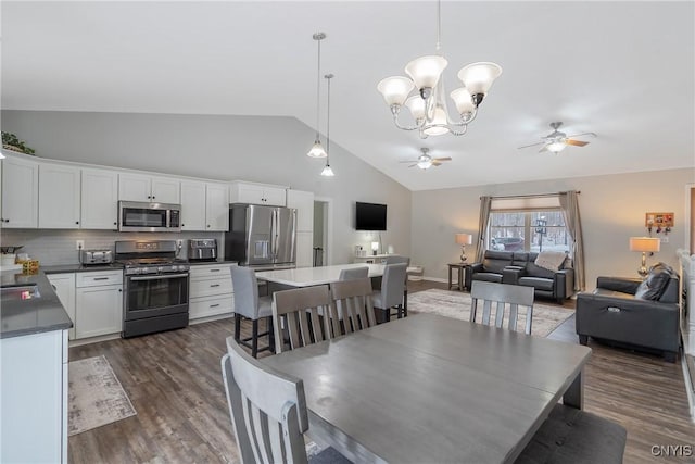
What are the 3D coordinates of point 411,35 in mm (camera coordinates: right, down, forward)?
(636, -1968, 3314)

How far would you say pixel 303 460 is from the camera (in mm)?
752

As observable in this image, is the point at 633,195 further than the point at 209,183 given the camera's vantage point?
Yes

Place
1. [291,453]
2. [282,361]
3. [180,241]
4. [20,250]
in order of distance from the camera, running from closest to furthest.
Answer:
[291,453]
[282,361]
[20,250]
[180,241]

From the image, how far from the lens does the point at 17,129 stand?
3760 mm

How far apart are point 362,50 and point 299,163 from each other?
315 centimetres

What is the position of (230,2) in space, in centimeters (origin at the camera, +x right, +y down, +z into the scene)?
(-89, -174, 251)

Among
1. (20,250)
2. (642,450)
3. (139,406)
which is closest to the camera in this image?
(642,450)

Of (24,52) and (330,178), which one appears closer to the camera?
(24,52)

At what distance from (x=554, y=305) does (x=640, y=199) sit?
2.49 meters

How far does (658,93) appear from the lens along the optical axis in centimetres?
393

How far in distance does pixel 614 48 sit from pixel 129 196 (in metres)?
5.67

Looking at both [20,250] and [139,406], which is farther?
[20,250]

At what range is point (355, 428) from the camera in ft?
3.13

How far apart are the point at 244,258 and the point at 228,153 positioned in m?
1.84

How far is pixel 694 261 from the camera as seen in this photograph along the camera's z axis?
343 centimetres

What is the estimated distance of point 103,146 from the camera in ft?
14.2

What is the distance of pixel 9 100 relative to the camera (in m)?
3.51

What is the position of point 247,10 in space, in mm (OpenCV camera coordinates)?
(-801, -1766, 2639)

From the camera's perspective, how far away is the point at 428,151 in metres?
6.68

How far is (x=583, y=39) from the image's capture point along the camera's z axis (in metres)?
3.22

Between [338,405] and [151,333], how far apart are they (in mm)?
3902

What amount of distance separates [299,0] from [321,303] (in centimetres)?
237
